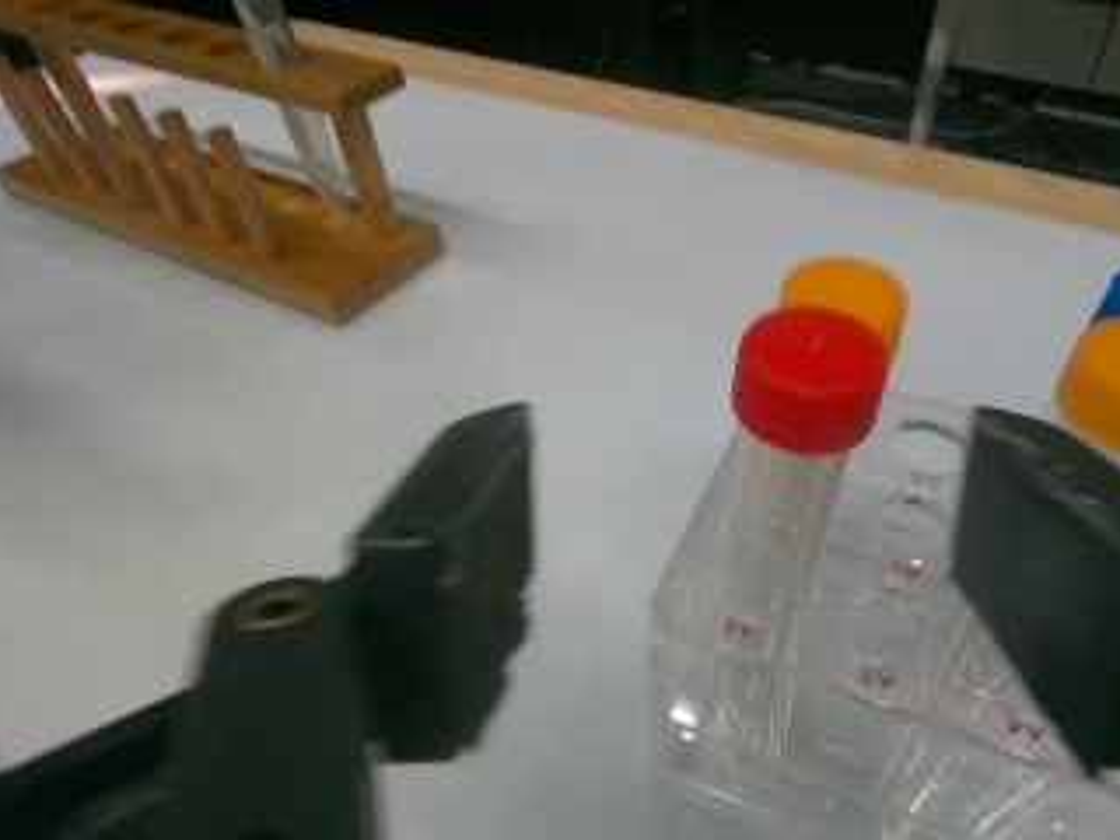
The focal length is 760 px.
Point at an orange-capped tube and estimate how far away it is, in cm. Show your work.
Pixel: (838, 285)
Edge pixels: (795, 269), (902, 321)
Apparent size = sqrt((902 - 795)^2 + (321 - 269)^2) = 119 px
True size: about 2.0 cm
Distance = focal length * true size / apparent size = 760 * 2.0 / 119 = 12.8 cm
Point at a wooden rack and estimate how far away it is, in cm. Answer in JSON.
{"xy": [127, 180], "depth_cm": 34.5}
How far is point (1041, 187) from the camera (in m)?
0.443
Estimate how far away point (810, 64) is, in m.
2.118
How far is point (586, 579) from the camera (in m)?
0.226
